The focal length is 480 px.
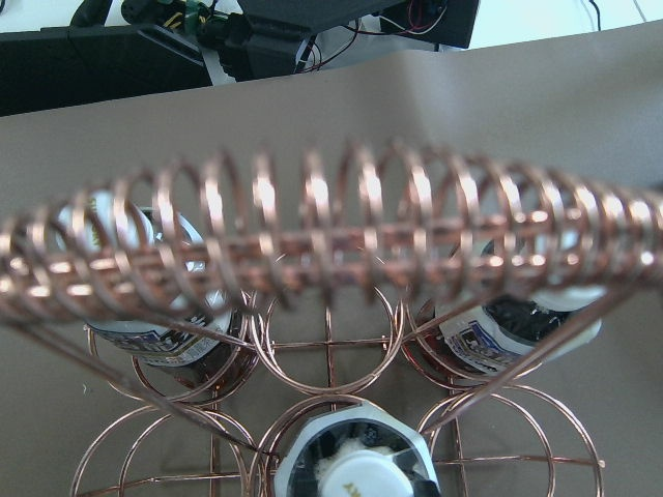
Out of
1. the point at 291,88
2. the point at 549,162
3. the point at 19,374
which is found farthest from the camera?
the point at 291,88

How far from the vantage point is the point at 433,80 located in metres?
0.457

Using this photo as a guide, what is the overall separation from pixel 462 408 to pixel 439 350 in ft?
0.166

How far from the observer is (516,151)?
0.430m

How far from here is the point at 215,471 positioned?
34.2cm

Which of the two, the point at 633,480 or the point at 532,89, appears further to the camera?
the point at 532,89

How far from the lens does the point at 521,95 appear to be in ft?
1.478

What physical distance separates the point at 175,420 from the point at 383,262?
303mm

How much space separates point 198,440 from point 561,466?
0.857 feet

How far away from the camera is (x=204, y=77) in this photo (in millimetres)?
476

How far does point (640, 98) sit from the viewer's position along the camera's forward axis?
44.8cm

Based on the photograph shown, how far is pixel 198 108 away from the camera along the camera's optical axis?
1.468ft

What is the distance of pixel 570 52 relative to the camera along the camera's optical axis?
1.534 feet

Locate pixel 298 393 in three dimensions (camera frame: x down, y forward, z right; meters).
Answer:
(0.106, 0.359, -0.025)

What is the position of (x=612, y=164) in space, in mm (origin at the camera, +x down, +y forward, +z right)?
(-77, 425, 248)

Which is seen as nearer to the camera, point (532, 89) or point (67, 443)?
point (67, 443)

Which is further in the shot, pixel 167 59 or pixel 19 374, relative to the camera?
pixel 167 59

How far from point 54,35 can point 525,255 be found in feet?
1.516

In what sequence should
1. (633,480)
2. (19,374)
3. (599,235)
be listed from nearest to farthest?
(599,235) → (633,480) → (19,374)

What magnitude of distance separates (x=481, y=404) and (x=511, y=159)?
0.212 m

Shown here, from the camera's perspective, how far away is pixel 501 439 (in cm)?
34.8

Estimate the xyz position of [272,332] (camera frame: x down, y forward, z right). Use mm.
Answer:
(64, 375, -46)

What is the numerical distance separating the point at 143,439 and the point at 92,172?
0.232 meters
